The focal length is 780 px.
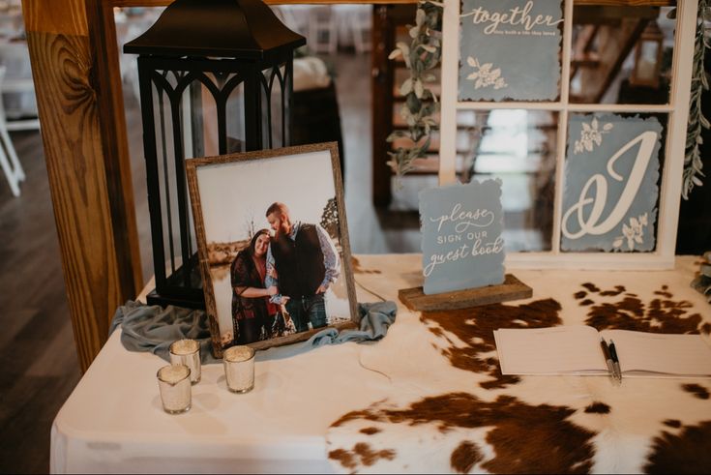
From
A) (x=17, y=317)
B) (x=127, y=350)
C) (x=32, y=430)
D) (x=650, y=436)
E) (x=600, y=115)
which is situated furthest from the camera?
(x=17, y=317)

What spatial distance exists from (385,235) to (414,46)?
2.45m

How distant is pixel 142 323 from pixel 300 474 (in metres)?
0.46

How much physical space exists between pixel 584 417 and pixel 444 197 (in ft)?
1.66

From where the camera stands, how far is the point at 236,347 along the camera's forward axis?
1236 mm

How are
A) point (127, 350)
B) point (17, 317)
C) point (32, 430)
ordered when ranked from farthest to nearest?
point (17, 317)
point (32, 430)
point (127, 350)

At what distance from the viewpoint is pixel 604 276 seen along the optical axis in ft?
5.40

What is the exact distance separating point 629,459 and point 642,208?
697 millimetres

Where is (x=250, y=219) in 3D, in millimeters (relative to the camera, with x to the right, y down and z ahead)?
(-179, -31, 1320)

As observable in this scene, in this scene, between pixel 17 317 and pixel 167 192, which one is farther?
pixel 17 317

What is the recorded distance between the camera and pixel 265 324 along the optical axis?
4.38 ft

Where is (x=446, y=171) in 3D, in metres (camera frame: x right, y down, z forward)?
(0.19, -0.14, 1.61)

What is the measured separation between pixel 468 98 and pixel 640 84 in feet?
6.81

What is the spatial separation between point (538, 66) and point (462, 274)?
452mm

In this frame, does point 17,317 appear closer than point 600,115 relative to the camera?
No

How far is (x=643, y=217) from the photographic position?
5.42 feet

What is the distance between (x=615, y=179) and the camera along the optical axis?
163 cm

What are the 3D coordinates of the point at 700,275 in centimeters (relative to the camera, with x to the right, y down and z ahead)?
(70, 8, 158)

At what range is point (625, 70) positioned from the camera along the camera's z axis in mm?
3549

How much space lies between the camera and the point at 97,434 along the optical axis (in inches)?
44.2

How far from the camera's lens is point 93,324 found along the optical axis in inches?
68.0

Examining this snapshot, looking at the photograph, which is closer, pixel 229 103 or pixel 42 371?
pixel 229 103

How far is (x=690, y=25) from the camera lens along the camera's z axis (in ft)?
5.08
